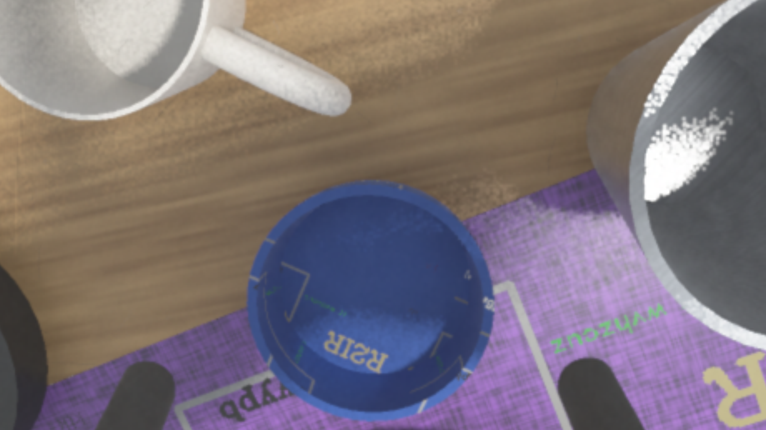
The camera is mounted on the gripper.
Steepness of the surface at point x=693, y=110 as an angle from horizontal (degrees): 0 deg
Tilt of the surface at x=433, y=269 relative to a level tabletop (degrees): 0 deg
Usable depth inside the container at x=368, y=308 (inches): 1.1 inches
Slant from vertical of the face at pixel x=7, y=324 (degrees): 1 deg
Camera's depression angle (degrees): 79 deg
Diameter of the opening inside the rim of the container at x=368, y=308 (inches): 2.9 inches
